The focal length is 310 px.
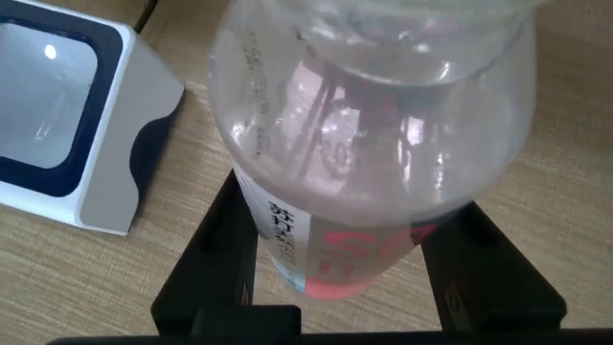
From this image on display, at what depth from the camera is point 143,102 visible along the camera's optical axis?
0.561 feet

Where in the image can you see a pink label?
(352, 245)

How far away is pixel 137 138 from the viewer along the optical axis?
0.574 feet

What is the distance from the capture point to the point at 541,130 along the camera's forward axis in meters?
0.23

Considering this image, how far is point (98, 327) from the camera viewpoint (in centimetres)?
19.0

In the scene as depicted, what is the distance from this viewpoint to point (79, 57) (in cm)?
16.6

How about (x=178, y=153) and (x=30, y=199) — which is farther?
(x=178, y=153)

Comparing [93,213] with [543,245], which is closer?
[93,213]

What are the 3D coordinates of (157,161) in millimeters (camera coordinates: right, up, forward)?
(-102, 5, 216)

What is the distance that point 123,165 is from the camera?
16.9cm

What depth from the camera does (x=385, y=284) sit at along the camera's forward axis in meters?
0.20

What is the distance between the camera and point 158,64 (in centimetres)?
17.6

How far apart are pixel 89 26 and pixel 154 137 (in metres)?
0.07

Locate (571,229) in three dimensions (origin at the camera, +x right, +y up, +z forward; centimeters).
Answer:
(17.6, -4.1, 20.5)

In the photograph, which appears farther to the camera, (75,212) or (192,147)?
(192,147)

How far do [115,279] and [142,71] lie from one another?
13.1 centimetres

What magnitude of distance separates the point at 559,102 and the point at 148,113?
0.28 m

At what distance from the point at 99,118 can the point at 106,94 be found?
0.040 feet
